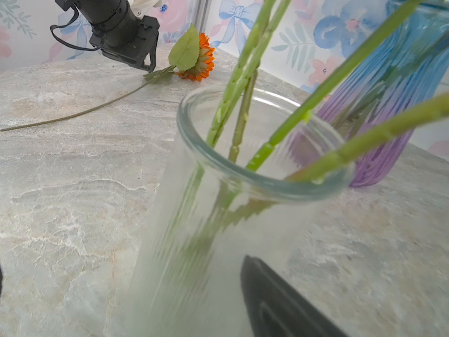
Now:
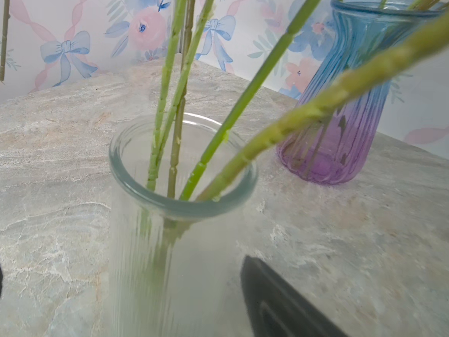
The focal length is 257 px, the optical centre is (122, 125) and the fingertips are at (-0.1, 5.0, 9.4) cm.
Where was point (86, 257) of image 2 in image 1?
[102, 233]
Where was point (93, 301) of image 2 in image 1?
[109, 277]
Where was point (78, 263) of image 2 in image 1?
[94, 238]
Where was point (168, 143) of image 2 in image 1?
[231, 119]
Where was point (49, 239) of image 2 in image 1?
[64, 212]
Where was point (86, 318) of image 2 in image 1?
[102, 293]
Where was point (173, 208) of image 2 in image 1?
[262, 184]
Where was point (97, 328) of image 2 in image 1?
[113, 304]
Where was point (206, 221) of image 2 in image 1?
[291, 204]
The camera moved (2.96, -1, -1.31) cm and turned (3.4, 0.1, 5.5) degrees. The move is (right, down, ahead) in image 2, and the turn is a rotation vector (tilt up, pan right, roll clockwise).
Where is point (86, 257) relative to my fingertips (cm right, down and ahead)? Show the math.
Match in image 1: (102, 233)
Lens distortion: small
With the camera's turn undone = (102, 233) rotated by (-3.4, -0.1, -5.5) degrees = (112, 253)
Shift in x = 112 − 86 = 26 px
Pixels from centre = 112 − 122 = -10 px
Depth = (focal length × move right − pixels from centre × move ahead) / shift = (257 × 2.96 − (-10) × (-1.31)) / 26 = (760.72 − 13.1) / 26 = 747.62 / 26 = 28.8 cm
Right of the camera ≈ -4.0 cm
Down from the camera ≈ 13.9 cm
From the fingertips = (right, down, depth) − fingertips = (-4.0, 13.9, 28.8) − (-0.1, 5.0, 9.4) = (-3.9, 8.9, 19.4) cm
If I closed now, would that point be between the fingertips? no
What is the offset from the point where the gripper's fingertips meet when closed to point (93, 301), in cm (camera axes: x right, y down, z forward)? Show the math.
Match in image 1: (109, 277)
Lens distortion: small
With the camera's turn undone = (109, 277) rotated by (-3.4, -0.1, -5.5) degrees = (124, 299)
Shift in x = 124 − 93 = 31 px
Pixels from centre = 124 − 122 = 2 px
Depth = (focal length × move right − pixels from centre × move ahead) / shift = (257 × 2.96 − 2 × (-1.31)) / 31 = (760.72 − (-2.62)) / 31 = 763.34 / 31 = 24.6 cm
Right of the camera ≈ -2.7 cm
Down from the camera ≈ 15.8 cm
From the fingertips = (right, down, depth) − fingertips = (-2.7, 15.8, 24.6) − (-0.1, 5.0, 9.4) = (-2.6, 10.8, 15.2) cm
If I closed now, would that point be between the fingertips? no
